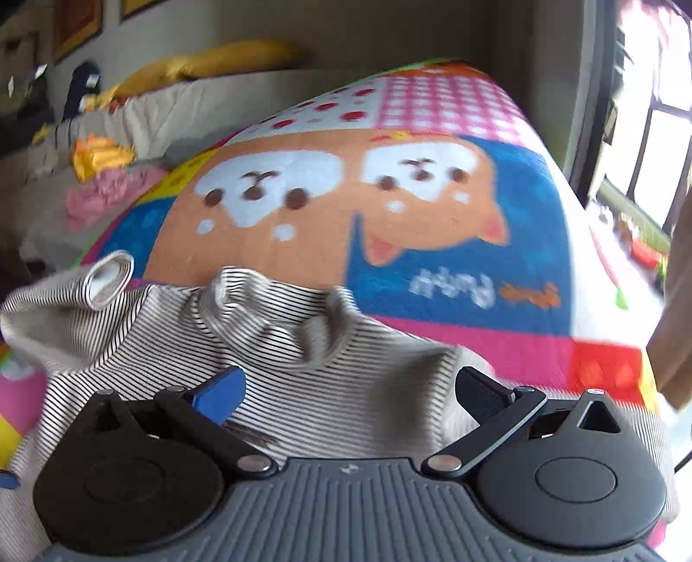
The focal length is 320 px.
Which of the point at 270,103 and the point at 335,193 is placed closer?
the point at 335,193

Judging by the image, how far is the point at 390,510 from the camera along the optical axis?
0.149ft

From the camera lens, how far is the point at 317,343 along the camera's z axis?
0.22m

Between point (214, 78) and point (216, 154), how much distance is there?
812 mm

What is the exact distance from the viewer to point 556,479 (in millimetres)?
46

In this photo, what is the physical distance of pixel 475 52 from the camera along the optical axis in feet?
2.55

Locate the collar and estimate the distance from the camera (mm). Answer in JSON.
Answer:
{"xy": [277, 320], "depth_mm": 240}

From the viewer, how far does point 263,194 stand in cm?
29.1

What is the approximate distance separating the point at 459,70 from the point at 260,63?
0.72 metres

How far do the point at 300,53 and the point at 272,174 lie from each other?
35.22 inches

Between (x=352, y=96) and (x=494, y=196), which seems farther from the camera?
(x=352, y=96)

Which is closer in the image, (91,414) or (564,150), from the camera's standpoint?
(91,414)

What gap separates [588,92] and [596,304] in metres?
0.35

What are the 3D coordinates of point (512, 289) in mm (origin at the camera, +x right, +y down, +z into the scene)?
(133, -3, 241)

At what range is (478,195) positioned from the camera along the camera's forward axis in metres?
0.27

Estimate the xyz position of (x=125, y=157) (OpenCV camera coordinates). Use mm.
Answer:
(-901, -547, 980)

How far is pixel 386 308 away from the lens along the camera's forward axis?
249 mm

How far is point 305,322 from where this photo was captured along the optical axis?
0.23m
